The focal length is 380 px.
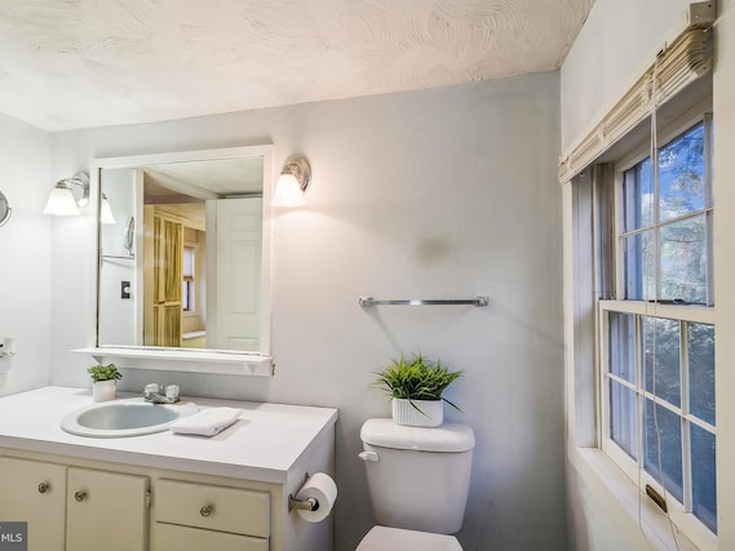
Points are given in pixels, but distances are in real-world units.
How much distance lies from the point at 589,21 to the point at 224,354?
1.83 meters

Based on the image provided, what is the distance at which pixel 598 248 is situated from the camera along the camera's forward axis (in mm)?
1333

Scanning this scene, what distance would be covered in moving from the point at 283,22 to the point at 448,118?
0.73 meters

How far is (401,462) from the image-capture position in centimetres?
138

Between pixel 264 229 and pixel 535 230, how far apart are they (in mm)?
1145

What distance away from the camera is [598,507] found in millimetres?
1151

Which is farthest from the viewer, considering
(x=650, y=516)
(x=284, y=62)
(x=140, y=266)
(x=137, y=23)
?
(x=140, y=266)

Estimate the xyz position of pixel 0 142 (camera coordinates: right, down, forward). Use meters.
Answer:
(-1.77, -0.64, 1.75)

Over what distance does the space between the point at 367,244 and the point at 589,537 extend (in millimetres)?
1252

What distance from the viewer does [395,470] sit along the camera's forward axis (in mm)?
1387

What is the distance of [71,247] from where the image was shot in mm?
1954

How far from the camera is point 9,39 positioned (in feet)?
4.05

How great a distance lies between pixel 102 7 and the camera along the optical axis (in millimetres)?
1093

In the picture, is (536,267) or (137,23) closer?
(137,23)

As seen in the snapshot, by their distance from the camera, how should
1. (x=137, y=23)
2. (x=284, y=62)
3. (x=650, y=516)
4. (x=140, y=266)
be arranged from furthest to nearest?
1. (x=140, y=266)
2. (x=284, y=62)
3. (x=137, y=23)
4. (x=650, y=516)

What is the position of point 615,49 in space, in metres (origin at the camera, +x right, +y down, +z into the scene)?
(0.65, -0.60, 1.03)

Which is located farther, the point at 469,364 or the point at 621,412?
the point at 469,364

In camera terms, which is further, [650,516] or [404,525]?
[404,525]

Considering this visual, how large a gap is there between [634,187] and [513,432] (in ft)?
3.18

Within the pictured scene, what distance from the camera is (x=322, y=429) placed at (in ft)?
4.65

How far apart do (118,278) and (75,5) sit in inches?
47.9

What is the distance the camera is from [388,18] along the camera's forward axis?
1188mm

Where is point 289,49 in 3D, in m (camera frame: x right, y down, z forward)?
(-0.27, -0.80, 1.32)
